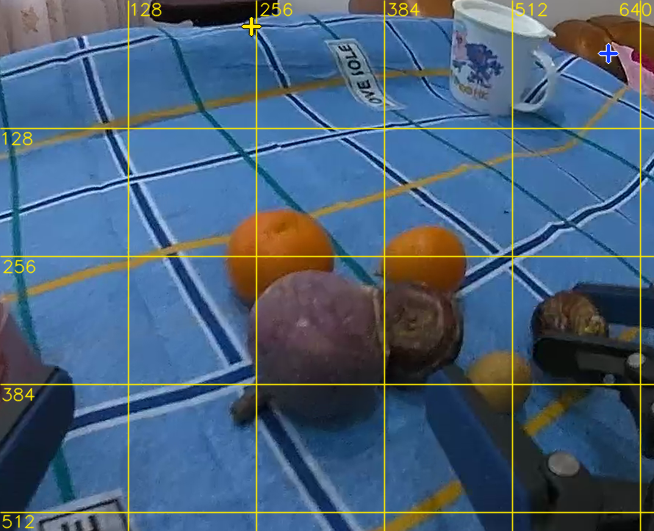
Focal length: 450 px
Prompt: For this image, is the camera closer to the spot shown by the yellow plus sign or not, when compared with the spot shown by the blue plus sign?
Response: yes

